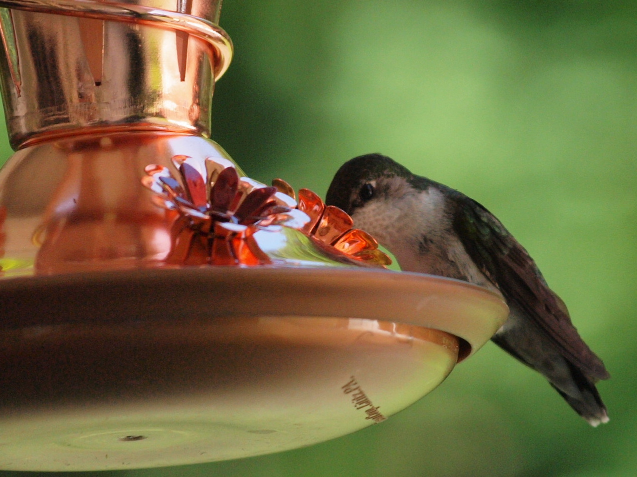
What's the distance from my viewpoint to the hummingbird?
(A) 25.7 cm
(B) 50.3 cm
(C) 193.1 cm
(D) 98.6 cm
A

